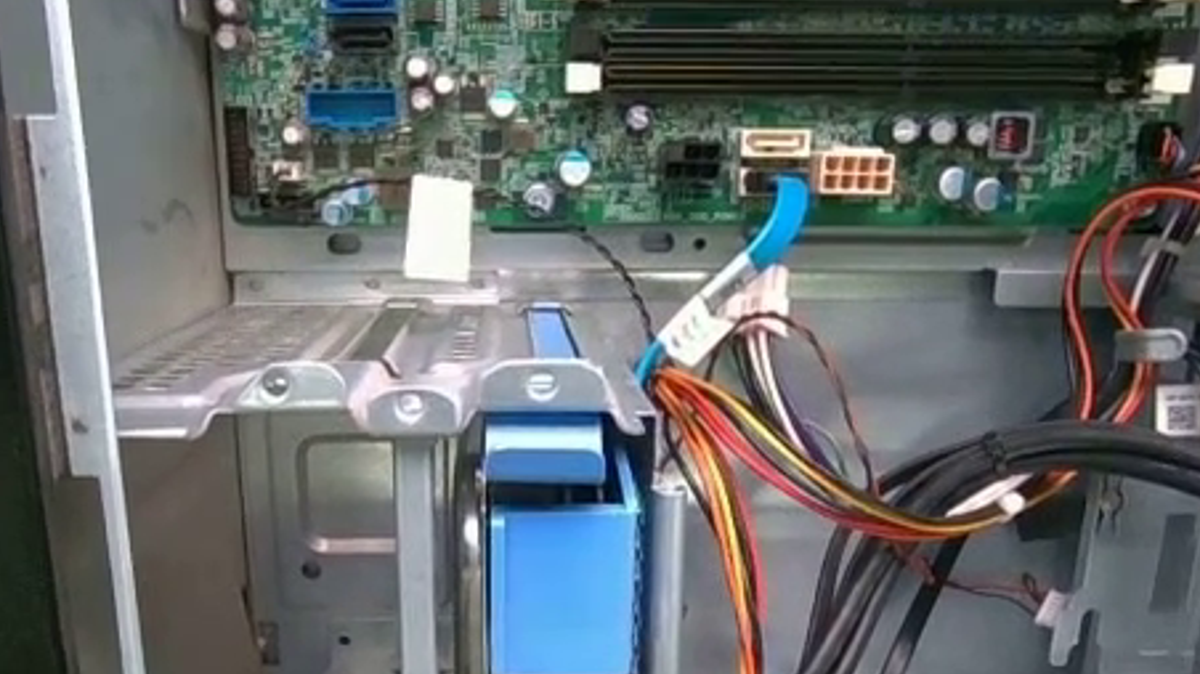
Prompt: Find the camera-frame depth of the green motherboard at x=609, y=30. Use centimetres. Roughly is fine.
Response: 26

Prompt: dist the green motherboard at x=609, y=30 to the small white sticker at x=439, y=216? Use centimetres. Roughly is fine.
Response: 7

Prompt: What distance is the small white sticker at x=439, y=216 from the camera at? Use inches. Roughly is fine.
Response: 9

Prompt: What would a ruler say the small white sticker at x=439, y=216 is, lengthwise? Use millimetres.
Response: 22

